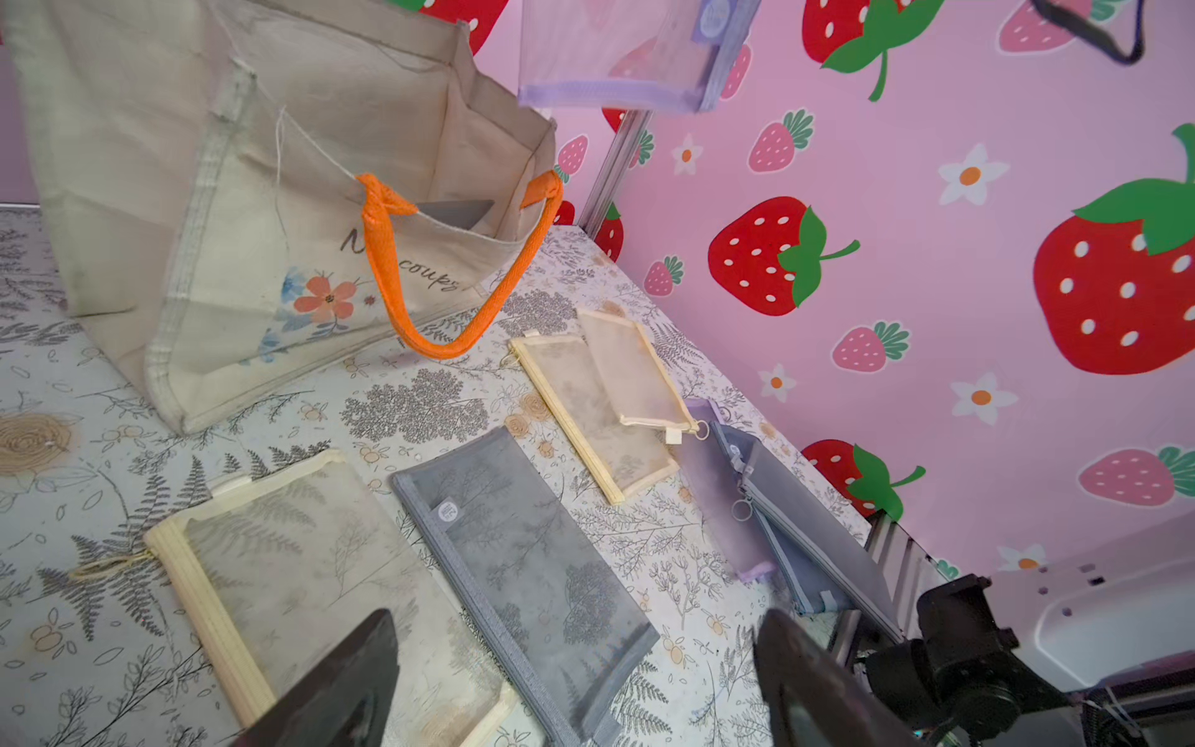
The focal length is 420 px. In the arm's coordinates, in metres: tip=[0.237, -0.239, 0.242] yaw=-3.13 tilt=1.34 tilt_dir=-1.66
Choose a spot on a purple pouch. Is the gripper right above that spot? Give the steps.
Purple pouch: at (711, 478)
Going straight down, the gripper lands: below the image
Gap right in the image ≈ 0.258 m
Gap up in the image ≈ 0.265 m
Image right, in the arm's axes = (cos(yaw), sin(yaw)) = (cos(-3.13), sin(-3.13)) = (-1.000, -0.012)
Image up, in the arm's axes = (-sin(yaw), cos(yaw)) = (0.012, -1.000)
Move = gap right * image right + gap up * image up = 0.258 * (-1.000, -0.012) + 0.265 * (0.012, -1.000) = (-0.255, -0.268) m
Goal = tip + move = (0.237, -0.239) + (-0.255, -0.268) = (-0.018, -0.507) m
Length of the move = sqrt((-0.255)^2 + (-0.268)^2) = 0.370 m
Lined up (within 0.02 m)? 0.370 >= 0.02, so no
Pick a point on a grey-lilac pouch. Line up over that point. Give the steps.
Grey-lilac pouch: at (570, 634)
Going straight down, the gripper lands: below the image
Gap right in the image ≈ 0.089 m
Gap up in the image ≈ 0.088 m
Image right, in the arm's axes = (cos(yaw), sin(yaw)) = (cos(-3.13), sin(-3.13)) = (-1.000, -0.012)
Image up, in the arm's axes = (-sin(yaw), cos(yaw)) = (0.012, -1.000)
Move = gap right * image right + gap up * image up = 0.089 * (-1.000, -0.012) + 0.088 * (0.012, -1.000) = (-0.088, -0.089) m
Goal = tip + move = (0.237, -0.239) + (-0.088, -0.089) = (0.149, -0.328) m
Length of the move = sqrt((-0.088)^2 + (-0.089)^2) = 0.125 m
Already lined up (within 0.02 m)? 0.125 >= 0.02, so no
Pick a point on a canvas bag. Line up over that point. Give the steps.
Canvas bag: at (213, 115)
Going straight down, the gripper lands: below the image
Gap right in the image ≈ -0.182 m
Gap up in the image ≈ 0.186 m
Image right, in the arm's axes = (cos(yaw), sin(yaw)) = (cos(-3.13), sin(-3.13)) = (-1.000, -0.012)
Image up, in the arm's axes = (-sin(yaw), cos(yaw)) = (0.012, -1.000)
Move = gap right * image right + gap up * image up = -0.182 * (-1.000, -0.012) + 0.186 * (0.012, -1.000) = (0.184, -0.184) m
Goal = tip + move = (0.237, -0.239) + (0.184, -0.184) = (0.421, -0.423) m
Length of the move = sqrt(0.184^2 + (-0.184)^2) = 0.260 m
Already lined up (within 0.02 m)? 0.260 >= 0.02, so no
